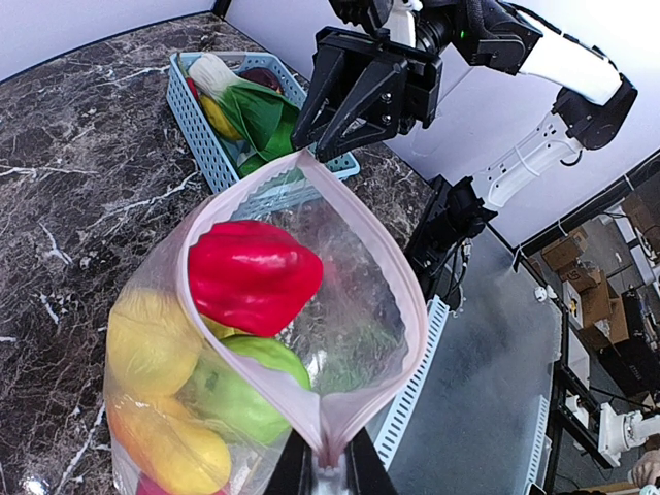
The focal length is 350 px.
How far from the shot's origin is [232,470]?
16.6 centimetres

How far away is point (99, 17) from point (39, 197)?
40.6 centimetres

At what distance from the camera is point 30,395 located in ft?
0.827

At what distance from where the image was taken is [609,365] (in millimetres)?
2533

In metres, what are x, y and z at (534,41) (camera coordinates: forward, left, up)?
(0.256, -0.206, 0.199)

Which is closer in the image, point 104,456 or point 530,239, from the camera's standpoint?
point 104,456

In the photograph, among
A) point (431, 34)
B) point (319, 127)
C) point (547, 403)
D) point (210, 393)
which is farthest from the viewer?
point (547, 403)

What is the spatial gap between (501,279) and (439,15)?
0.640 meters

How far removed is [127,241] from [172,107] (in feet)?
0.813

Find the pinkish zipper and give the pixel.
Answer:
[406, 300]

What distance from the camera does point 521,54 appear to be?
26.0 cm

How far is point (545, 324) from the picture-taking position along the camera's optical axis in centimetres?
76.2

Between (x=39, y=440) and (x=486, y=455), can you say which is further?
(x=486, y=455)

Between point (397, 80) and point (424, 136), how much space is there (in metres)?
0.611

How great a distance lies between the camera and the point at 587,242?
2633mm

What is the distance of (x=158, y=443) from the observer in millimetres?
167

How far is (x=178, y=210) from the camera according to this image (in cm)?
43.9

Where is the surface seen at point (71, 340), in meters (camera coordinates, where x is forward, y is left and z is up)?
(0.303, 0.265, -0.098)
